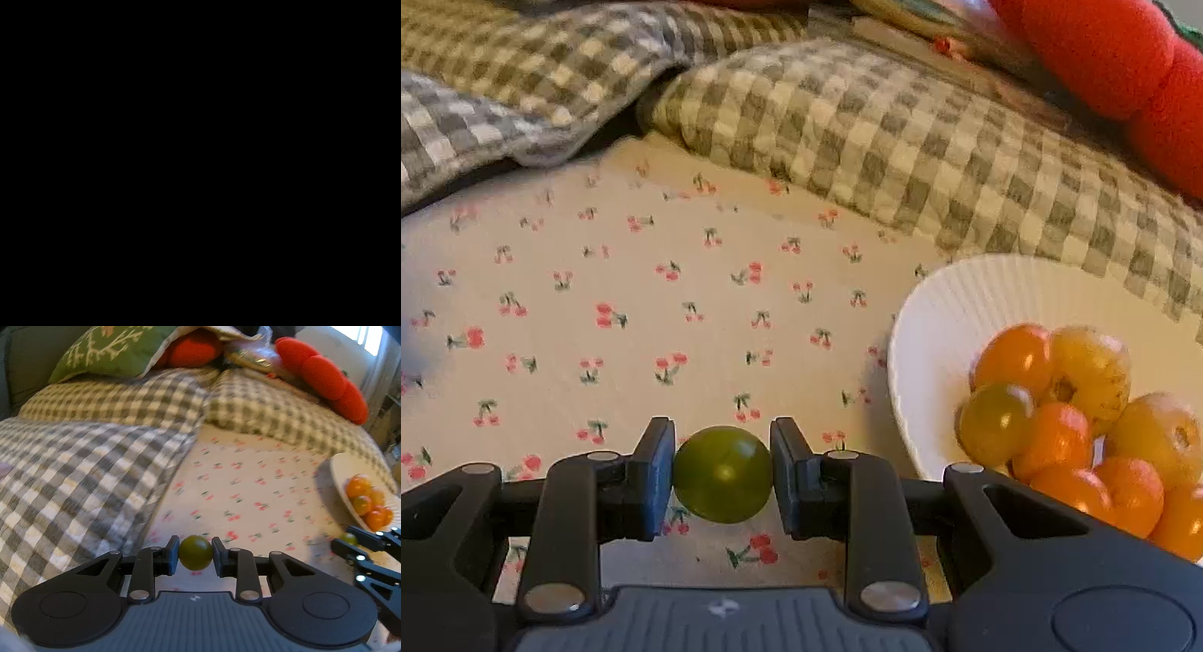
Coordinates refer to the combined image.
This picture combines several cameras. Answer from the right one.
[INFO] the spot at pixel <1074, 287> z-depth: 28.1 cm
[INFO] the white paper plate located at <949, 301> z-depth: 24.9 cm
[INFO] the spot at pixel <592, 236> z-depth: 29.1 cm
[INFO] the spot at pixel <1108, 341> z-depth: 22.4 cm
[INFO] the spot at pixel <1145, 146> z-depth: 37.6 cm
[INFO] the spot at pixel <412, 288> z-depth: 23.2 cm
